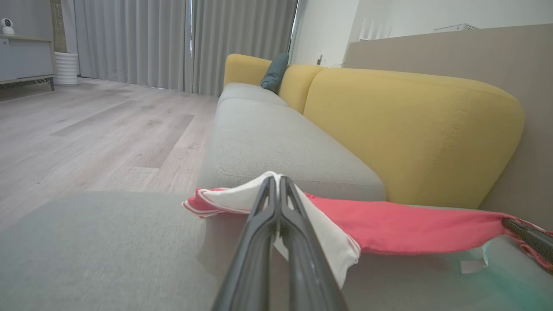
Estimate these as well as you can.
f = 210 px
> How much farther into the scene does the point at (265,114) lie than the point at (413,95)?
Roughly 426 millimetres farther from the camera.
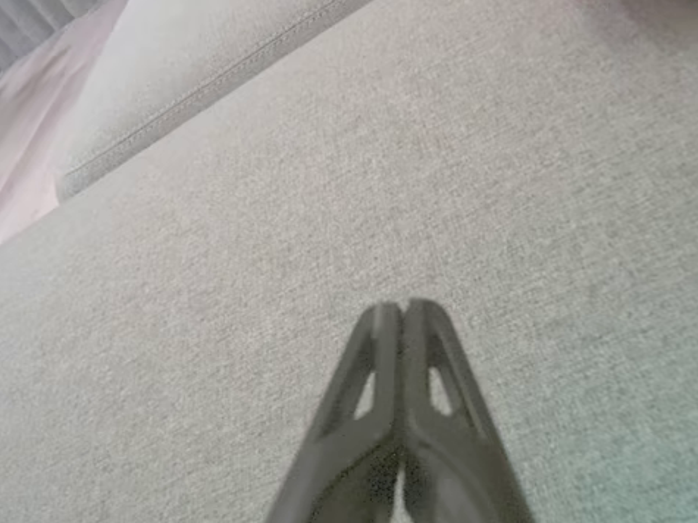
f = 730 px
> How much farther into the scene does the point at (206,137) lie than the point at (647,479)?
Roughly 251 millimetres farther from the camera.
